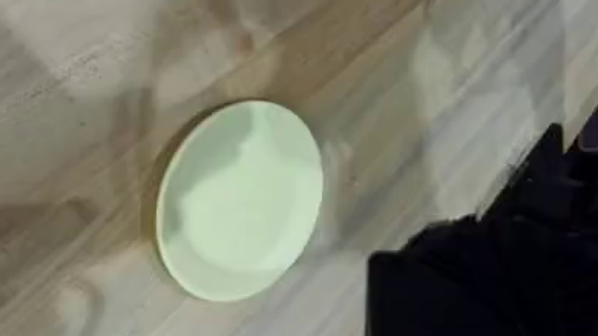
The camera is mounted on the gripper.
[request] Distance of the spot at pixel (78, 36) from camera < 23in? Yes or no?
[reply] Yes.
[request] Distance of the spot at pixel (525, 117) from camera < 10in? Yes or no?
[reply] No.
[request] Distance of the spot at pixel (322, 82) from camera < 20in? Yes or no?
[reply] Yes.
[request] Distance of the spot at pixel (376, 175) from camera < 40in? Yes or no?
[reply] Yes.
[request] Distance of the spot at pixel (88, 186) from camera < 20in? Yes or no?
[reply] Yes.
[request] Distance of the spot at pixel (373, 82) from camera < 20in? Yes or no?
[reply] Yes.
